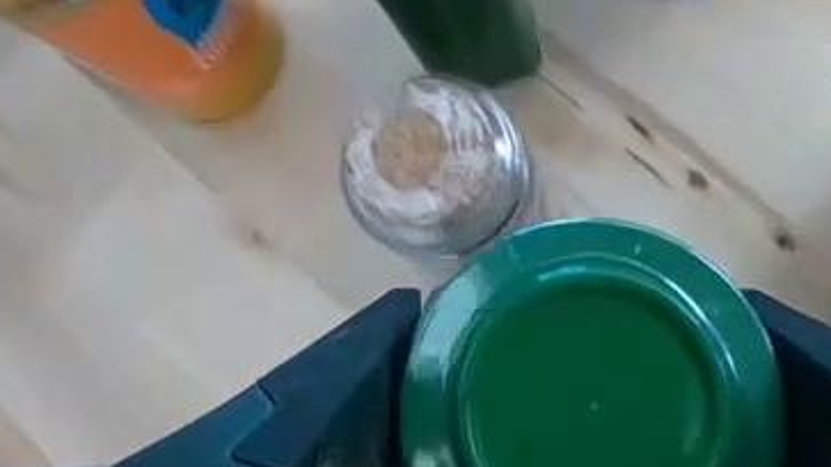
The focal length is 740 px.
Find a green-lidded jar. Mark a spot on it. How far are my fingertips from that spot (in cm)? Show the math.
Where the fingertips would meet: pixel (579, 320), depth ≈ 10.9 cm
Green-lidded jar: pixel (594, 410), depth ≈ 8.4 cm
Forward = object depth - fingertip depth = 8.4 - 10.9 = -2.5 cm
Right of the fingertips ≈ -0.1 cm
Down from the fingertips ≈ 0.6 cm
Total distance = √(forward² + right² + down²) = √((-2.5)² + (-0.1)² + 0.6²) = 2.6 cm
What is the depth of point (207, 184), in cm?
21.9
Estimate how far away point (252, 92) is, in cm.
21.7
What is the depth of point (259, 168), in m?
0.217
